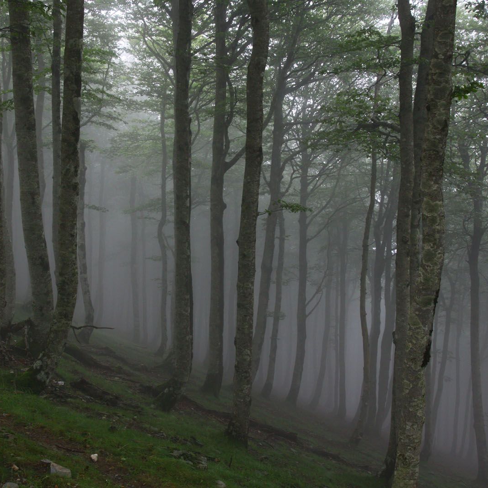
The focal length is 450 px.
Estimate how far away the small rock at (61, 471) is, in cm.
569.1
